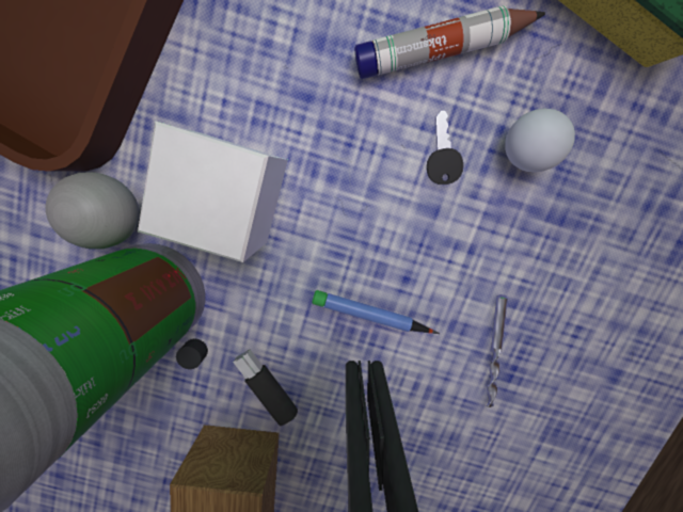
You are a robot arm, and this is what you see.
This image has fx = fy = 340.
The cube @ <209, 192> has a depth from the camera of 15.9 centimetres.
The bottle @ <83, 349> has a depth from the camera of 12.7 centimetres.
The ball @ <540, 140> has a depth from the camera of 16.9 centimetres.
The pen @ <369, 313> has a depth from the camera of 21.7 centimetres.
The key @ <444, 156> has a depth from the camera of 19.9 centimetres.
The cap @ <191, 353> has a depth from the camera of 22.4 centimetres.
